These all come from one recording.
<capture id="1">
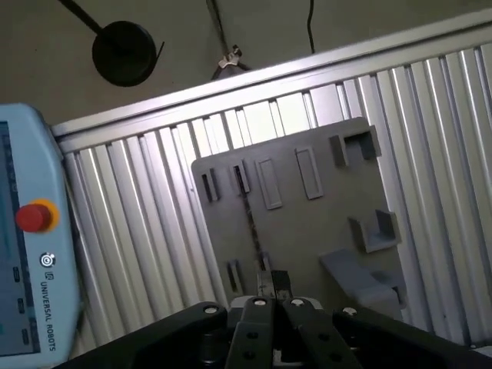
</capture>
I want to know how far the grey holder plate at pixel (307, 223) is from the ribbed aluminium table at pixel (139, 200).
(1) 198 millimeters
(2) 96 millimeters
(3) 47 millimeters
(1)
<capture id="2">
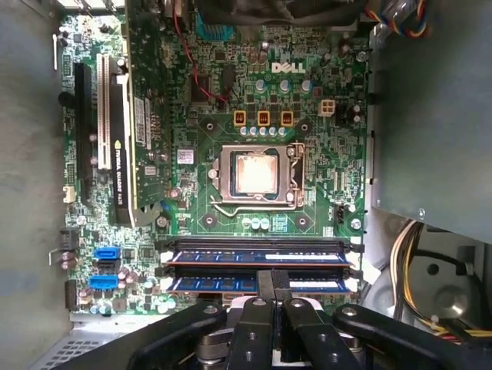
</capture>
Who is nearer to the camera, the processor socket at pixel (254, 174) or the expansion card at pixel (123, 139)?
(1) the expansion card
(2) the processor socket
(1)
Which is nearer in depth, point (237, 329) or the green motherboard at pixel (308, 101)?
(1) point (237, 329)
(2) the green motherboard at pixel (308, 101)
(1)
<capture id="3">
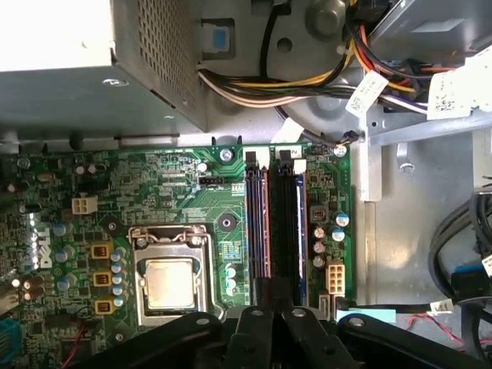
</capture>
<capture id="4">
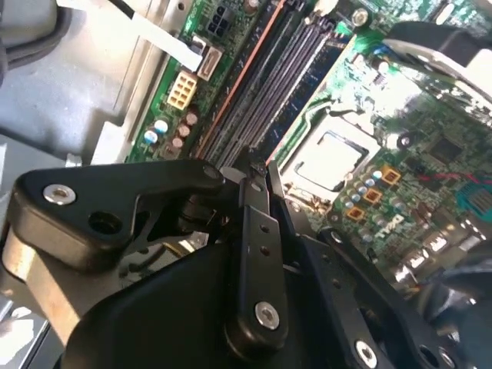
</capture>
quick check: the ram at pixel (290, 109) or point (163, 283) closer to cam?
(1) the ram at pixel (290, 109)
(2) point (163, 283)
(2)
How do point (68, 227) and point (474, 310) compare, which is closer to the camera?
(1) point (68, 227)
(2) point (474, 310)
(1)
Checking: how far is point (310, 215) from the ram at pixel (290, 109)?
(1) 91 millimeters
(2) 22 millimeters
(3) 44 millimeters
(1)
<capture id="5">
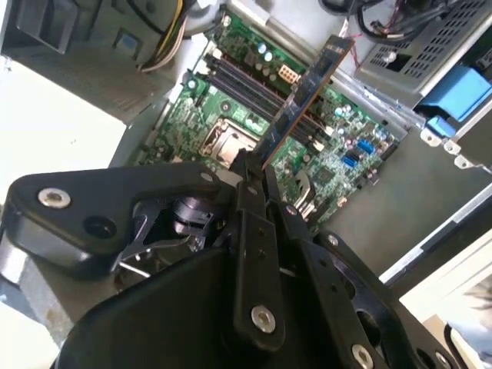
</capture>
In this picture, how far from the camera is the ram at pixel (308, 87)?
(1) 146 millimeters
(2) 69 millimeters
(1)
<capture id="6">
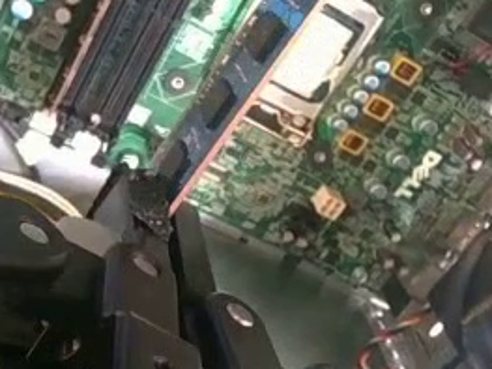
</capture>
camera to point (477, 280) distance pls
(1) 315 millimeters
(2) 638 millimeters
(1)
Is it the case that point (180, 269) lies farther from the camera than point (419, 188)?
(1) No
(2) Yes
(1)
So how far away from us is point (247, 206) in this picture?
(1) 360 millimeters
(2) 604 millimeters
(1)
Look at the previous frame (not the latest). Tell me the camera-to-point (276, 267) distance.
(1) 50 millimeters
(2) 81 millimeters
(2)
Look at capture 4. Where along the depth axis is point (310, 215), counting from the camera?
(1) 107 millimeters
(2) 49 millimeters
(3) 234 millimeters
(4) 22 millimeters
(3)
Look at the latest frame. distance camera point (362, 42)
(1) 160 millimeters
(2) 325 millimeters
(2)
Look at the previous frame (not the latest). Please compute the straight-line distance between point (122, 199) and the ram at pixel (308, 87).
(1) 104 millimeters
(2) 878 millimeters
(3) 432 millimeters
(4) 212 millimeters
(1)
